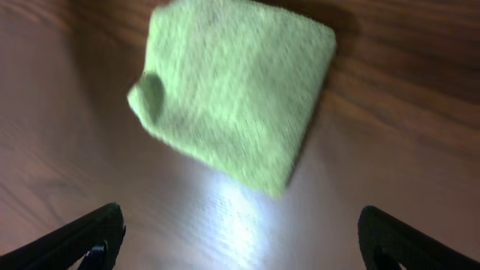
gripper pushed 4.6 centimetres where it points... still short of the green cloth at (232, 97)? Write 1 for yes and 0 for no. 1
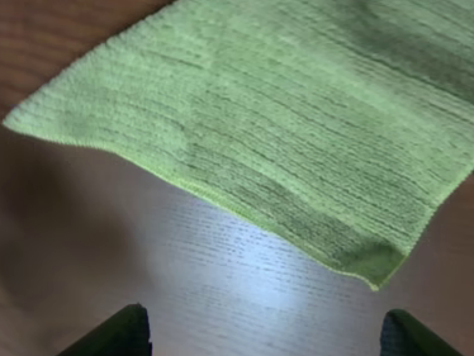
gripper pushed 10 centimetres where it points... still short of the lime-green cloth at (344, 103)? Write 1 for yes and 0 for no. 1
